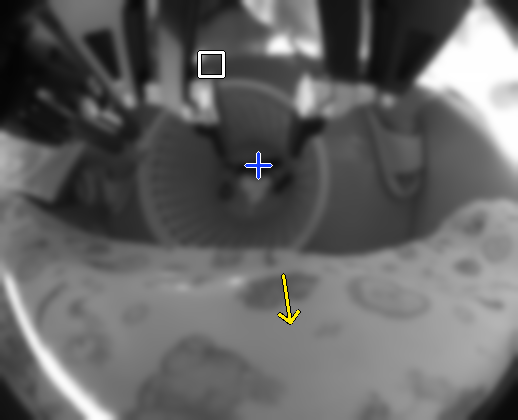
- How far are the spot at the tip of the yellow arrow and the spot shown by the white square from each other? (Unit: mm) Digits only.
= 615
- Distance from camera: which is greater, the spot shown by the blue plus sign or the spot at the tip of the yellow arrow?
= spot shown by the blue plus sign
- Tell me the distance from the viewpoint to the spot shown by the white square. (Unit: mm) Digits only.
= 456
